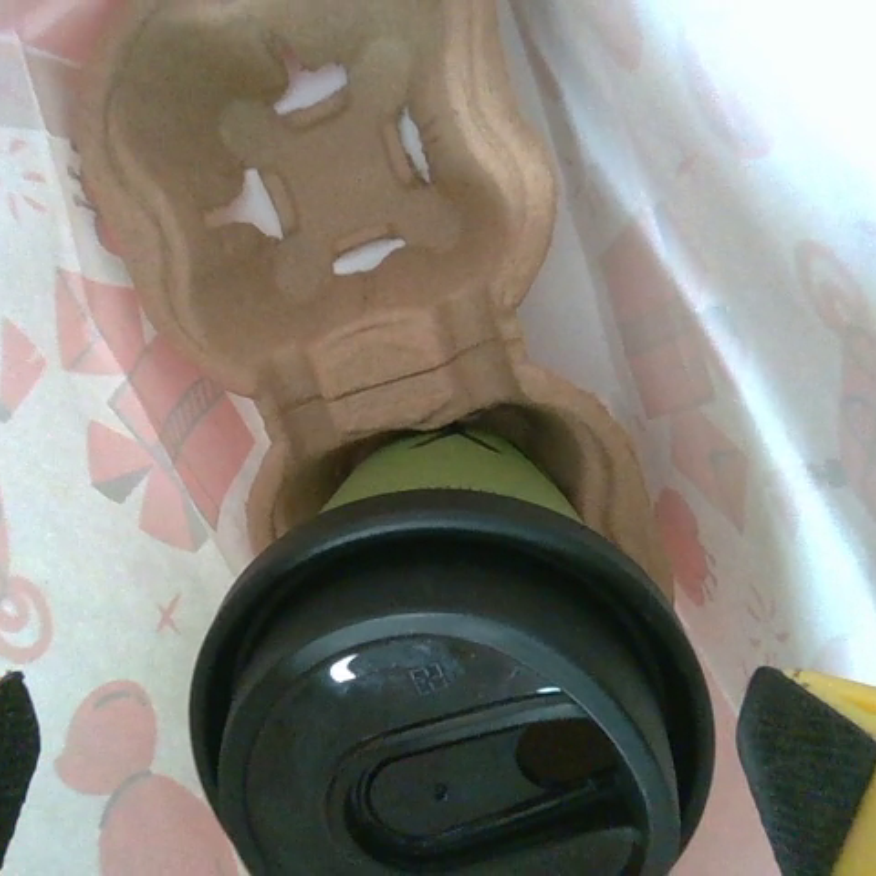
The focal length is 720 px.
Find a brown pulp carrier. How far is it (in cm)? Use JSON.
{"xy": [312, 203], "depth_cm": 21.5}
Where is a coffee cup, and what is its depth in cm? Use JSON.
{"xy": [448, 701], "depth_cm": 10.7}
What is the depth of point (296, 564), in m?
0.116
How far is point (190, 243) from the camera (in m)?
0.185
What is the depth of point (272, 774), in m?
0.116
